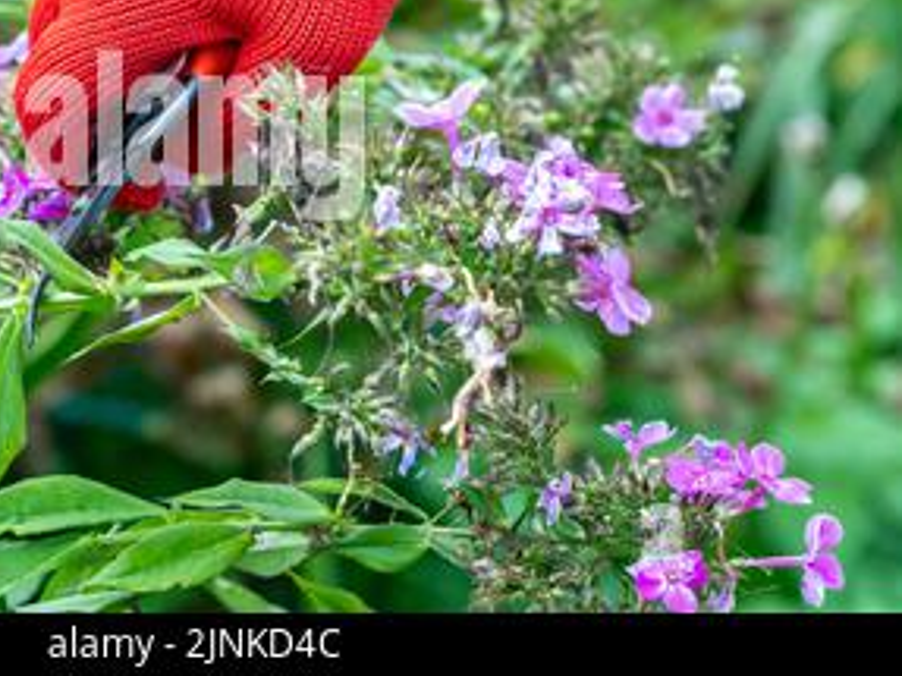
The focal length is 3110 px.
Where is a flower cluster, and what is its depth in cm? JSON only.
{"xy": [545, 205], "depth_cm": 89.5}
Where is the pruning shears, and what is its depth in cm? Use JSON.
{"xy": [130, 158], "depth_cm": 97.0}
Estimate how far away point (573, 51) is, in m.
1.08
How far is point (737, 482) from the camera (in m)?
0.90
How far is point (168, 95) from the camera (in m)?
1.00
